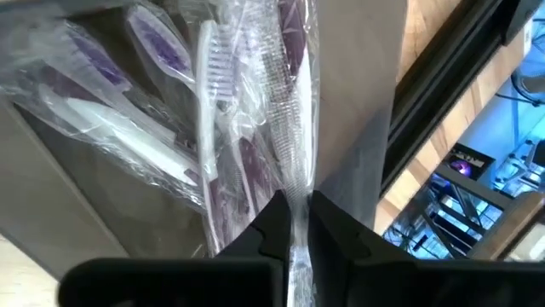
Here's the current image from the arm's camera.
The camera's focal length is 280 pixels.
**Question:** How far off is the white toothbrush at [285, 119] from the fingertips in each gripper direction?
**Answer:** Move the gripper 0.2 in to the left, 1.2 in up and 0.4 in forward.

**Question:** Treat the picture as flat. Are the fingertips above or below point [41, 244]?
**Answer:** In the picture, the fingertips are above point [41, 244].

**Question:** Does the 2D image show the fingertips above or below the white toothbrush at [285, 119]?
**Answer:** In the 2D image, the fingertips are below the white toothbrush at [285, 119].

